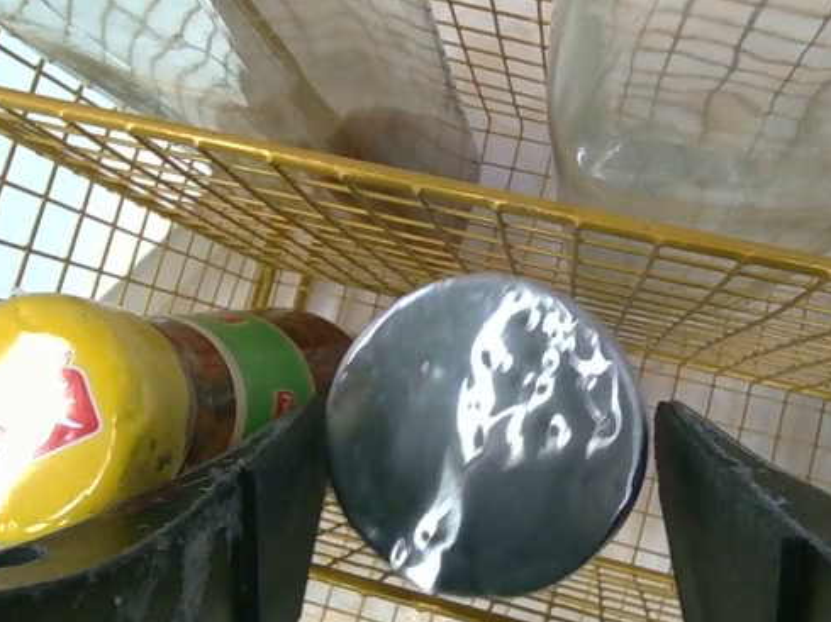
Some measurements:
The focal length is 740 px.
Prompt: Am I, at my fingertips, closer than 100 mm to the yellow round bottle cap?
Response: yes

